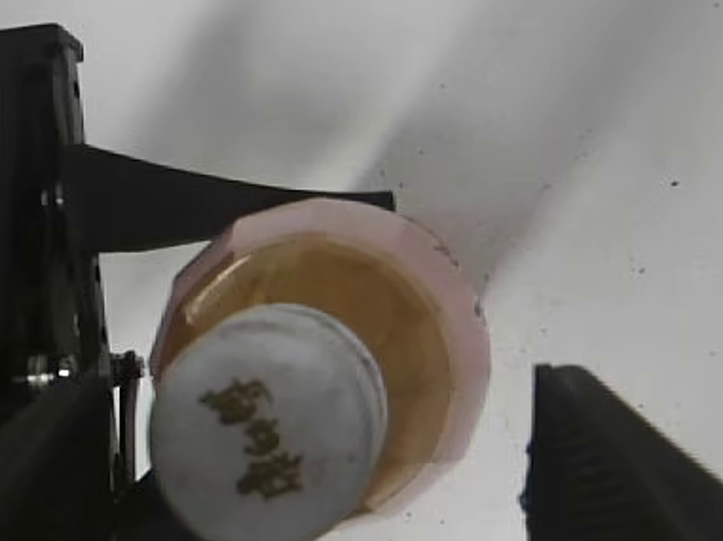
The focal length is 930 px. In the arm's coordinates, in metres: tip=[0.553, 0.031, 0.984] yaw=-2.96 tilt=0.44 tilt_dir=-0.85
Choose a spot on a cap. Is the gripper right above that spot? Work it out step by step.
Cap: pixel (266, 454)
Going straight down, the gripper lands at: (322, 441)
Gap right in the picture ≈ -0.004 m
Gap up in the picture ≈ 0.001 m
Picture right, in the arm's axes = (cos(yaw), sin(yaw)) = (cos(-2.96), sin(-2.96)) = (-0.984, -0.181)
Picture up, in the arm's axes = (-sin(yaw), cos(yaw)) = (0.181, -0.984)
Move = gap right * picture right + gap up * picture up = -0.004 * (-0.984, -0.181) + 0.001 * (0.181, -0.984) = (0.004, 0.000) m
Goal = tip + move = (0.553, 0.031) + (0.004, 0.000) = (0.557, 0.031) m
Distance to move = sqrt(0.004^2 + 0.000^2) = 0.004 m
Lined up (within 0.02 m)? 0.004 < 0.02, so yes
